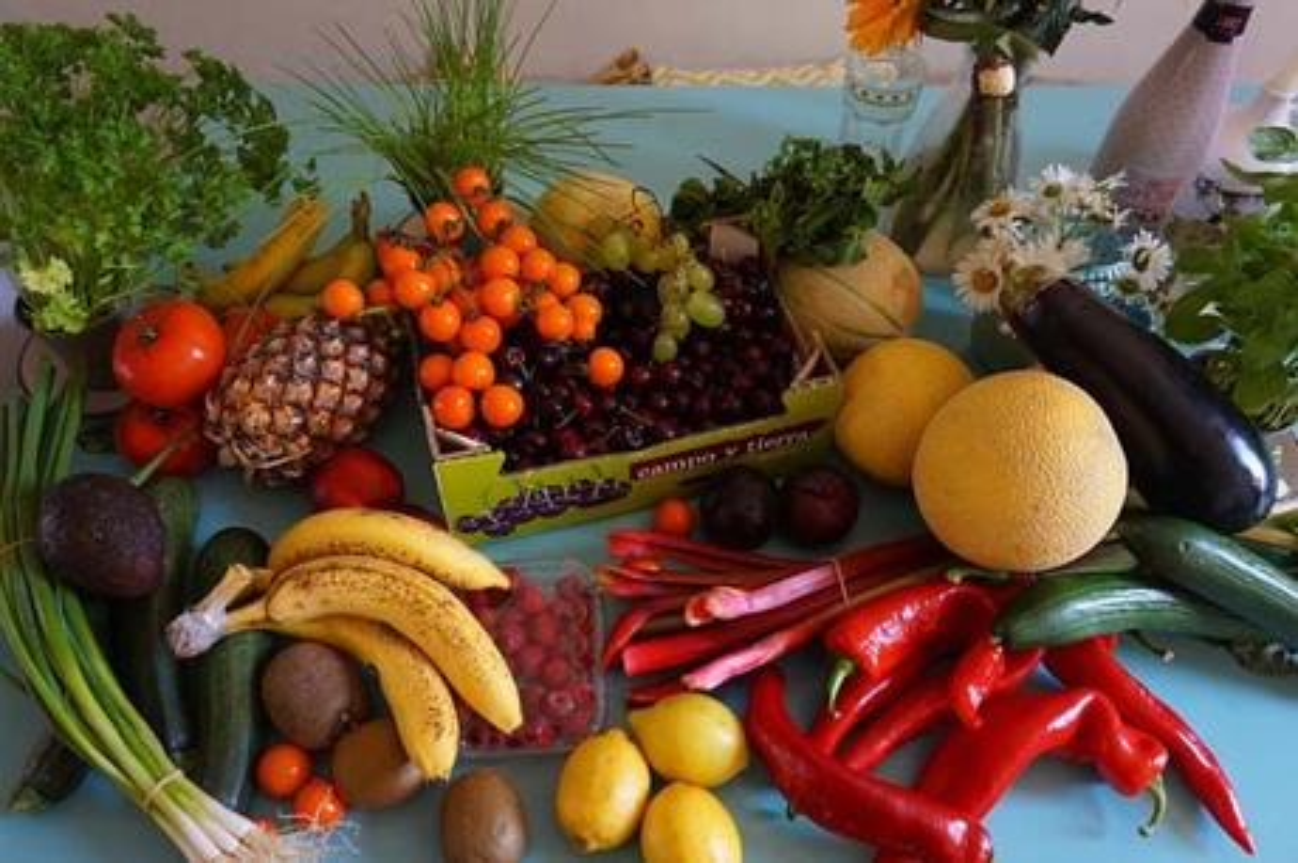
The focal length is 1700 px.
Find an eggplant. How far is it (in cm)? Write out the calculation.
Pixel: (1155, 410)
Edges: (1036, 291), (1262, 517)
Apparent span = sqrt((1262 - 1036)**2 + (517 - 291)**2) = 320 px
True span ~ 23.0 cm
Depth = focal length * true span / apparent span = 1700 * 23.0 / 320 = 122.2 cm
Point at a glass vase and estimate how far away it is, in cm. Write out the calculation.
Pixel: (960, 162)
Edges: (921, 269), (1003, 54)
Apparent span = sqrt((1003 - 921)**2 + (269 - 54)**2) = 230 px
True span ~ 19.4 cm
Depth = focal length * true span / apparent span = 1700 * 19.4 / 230 = 143.4 cm
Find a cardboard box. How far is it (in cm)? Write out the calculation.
Pixel: (630, 469)
Edges: (444, 509), (828, 424)
Apparent span = sqrt((828 - 444)**2 + (509 - 424)**2) = 393 px
True span ~ 29.7 cm
Depth = focal length * true span / apparent span = 1700 * 29.7 / 393 = 128.5 cm
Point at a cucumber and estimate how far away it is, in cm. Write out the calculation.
Pixel: (227, 678)
Edges: (229, 528), (229, 808)
Apparent span = 808 - 528 = 280 px
True span ~ 18.8 cm
Depth = focal length * true span / apparent span = 1700 * 18.8 / 280 = 114.1 cm
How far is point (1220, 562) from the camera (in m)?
1.196
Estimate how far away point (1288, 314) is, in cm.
116.8
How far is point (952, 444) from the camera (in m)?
1.209
